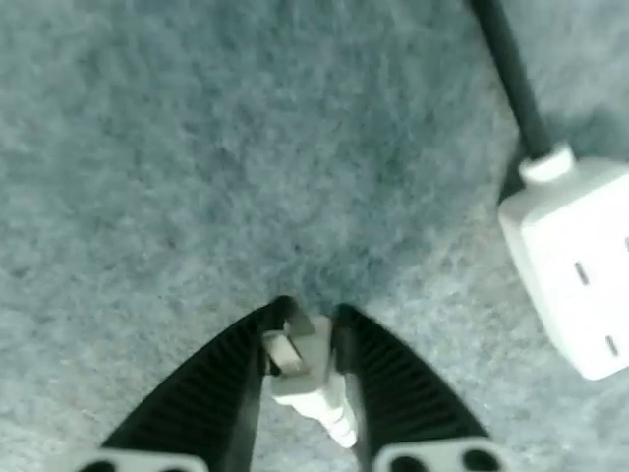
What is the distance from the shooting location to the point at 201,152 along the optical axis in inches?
4.20

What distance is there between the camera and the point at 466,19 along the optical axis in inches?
3.84

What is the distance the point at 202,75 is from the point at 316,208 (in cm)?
4.1

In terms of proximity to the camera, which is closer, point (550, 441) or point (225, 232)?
point (225, 232)

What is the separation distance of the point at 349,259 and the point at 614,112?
7.3cm

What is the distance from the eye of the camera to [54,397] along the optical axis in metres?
0.132

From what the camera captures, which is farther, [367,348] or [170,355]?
[170,355]

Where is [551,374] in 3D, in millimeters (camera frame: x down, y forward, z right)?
(40, 130, 66)

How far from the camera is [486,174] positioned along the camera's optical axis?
0.361ft

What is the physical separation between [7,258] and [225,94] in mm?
71

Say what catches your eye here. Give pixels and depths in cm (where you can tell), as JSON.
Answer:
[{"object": "white socket", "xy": [580, 266], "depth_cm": 10.2}, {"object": "white plug", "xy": [310, 384]}]

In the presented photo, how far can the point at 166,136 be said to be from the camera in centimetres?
10.5

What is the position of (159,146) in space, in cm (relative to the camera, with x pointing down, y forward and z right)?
(-2.2, 10.6, -4.0)

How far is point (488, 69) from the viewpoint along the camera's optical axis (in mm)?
101

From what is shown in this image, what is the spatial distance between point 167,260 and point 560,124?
10.3 cm

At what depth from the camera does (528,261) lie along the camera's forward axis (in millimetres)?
105

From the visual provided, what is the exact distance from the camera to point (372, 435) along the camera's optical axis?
8.3 cm
